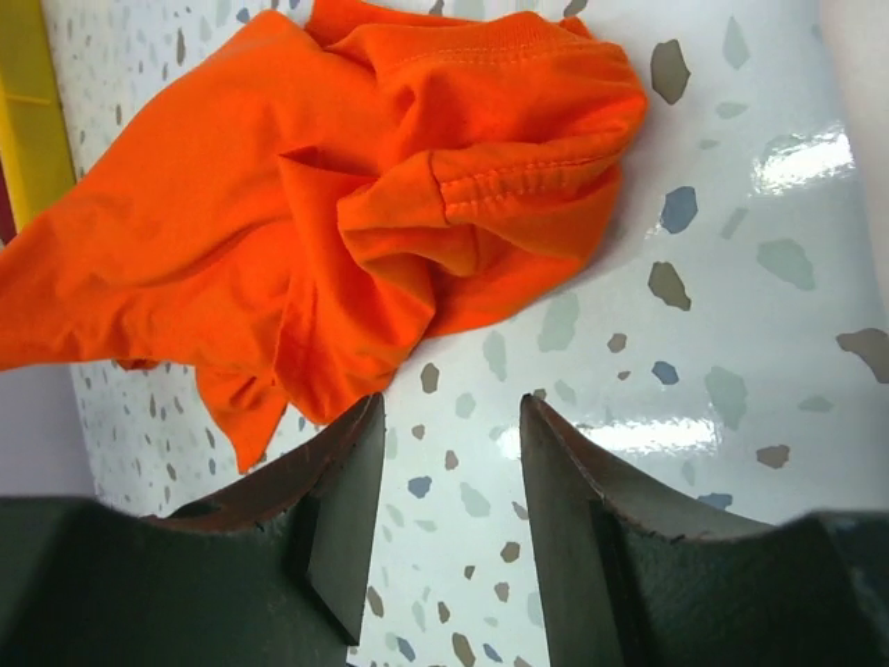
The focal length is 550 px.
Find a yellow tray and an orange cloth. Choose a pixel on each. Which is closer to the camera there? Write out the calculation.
Yellow tray: at (35, 153), depth ≈ 56.1 cm
Orange cloth: at (229, 204), depth ≈ 31.0 cm
Depths: 31.0 < 56.1
Closer: orange cloth
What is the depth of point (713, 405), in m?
0.184
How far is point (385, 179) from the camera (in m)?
0.173
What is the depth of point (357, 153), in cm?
25.3
